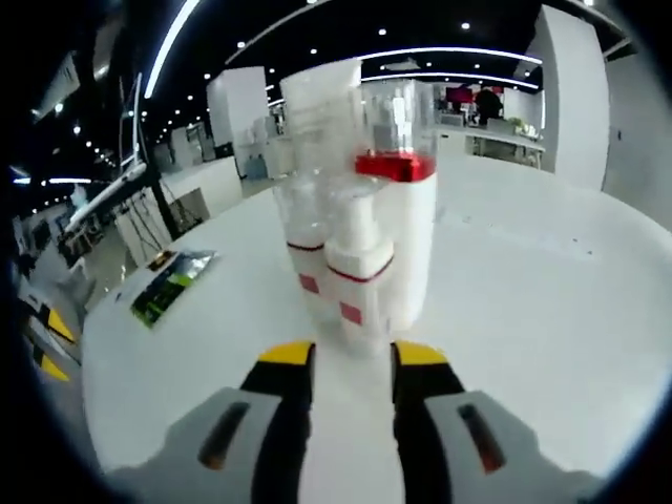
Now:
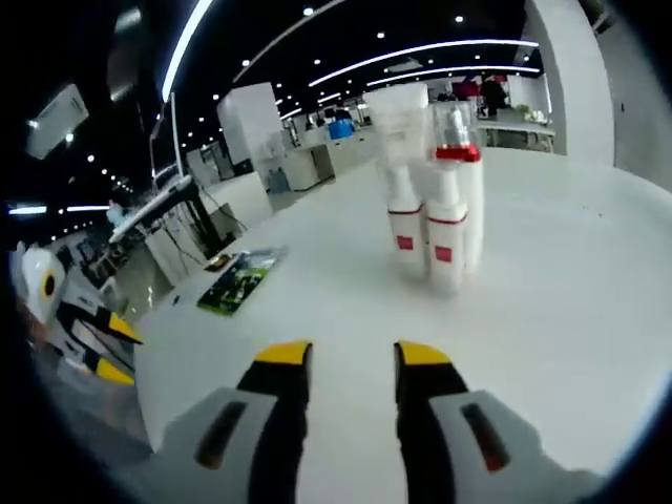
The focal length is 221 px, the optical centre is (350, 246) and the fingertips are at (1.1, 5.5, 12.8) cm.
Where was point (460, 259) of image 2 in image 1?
[377, 319]
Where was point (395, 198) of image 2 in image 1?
[295, 226]
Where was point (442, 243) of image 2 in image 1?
[349, 299]
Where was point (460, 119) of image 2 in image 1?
[402, 110]
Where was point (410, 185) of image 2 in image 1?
[315, 208]
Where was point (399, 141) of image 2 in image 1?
[314, 143]
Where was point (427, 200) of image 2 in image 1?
[329, 237]
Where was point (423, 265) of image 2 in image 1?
[332, 314]
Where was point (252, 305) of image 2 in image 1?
[173, 316]
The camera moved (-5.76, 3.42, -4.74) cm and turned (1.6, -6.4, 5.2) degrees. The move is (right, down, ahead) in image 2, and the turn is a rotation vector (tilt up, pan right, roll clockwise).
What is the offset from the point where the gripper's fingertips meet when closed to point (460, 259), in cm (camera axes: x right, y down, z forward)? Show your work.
In image 1: (377, 319)
Lens distortion: small
With the camera's turn undone = (377, 319) rotated by (-1.6, 6.4, -5.2) degrees = (410, 324)
Parallax in y = 324 - 259 = 65 px
Pixels from centre = 324 - 246 = 78 px
Depth = (focal length × move down - pixels from centre × move ahead) / parallax = (221 × 3.42 - 78 × (-4.74)) / 65 = (755.82 - (-369.72)) / 65 = 1125.54 / 65 = 17.3 cm
Right of the camera ≈ 9.4 cm
Down from the camera ≈ 1.2 cm
Offset = (right, down, depth) - fingertips = (9.4, 1.2, 17.3) - (1.1, 5.5, 12.8) = (8.3, -4.3, 4.5) cm
Is that point where the fingertips would close? no
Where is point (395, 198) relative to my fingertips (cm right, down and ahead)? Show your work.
In image 1: (295, 226)
Lens distortion: small
With the camera's turn undone = (295, 226) rotated by (-1.6, 6.4, -5.2) degrees = (319, 236)
Parallax in x = 319 - 395 = -76 px
Pixels from centre = 319 - 350 = -31 px
Depth = (focal length × move right - pixels from centre × move ahead) / parallax = (221 × (-5.76) - (-31) × (-4.74)) / (-76) = (-1272.96 - 146.94) / (-76) = -1419.9 / (-76) = 18.7 cm
Right of the camera = (x - centre x) × depth / focal length = (395 - 350) × 18.7 / 221 = 3.8 cm
Down from the camera = (y - centre y) × depth / focal length = (198 - 246) × 18.7 / 221 = -4.1 cm
Offset = (right, down, depth) - fingertips = (3.8, -4.1, 18.7) - (1.1, 5.5, 12.8) = (2.7, -9.6, 5.9) cm
Is that point where the fingertips would close? no
